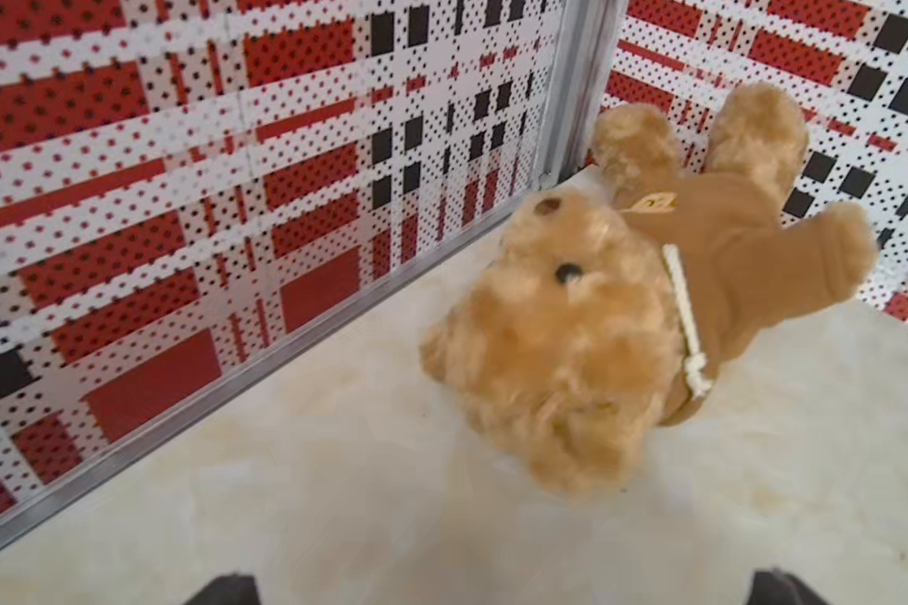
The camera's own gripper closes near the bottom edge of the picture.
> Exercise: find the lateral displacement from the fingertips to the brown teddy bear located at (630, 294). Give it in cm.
6.0 right
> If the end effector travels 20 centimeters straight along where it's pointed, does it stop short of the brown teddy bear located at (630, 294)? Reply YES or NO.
NO
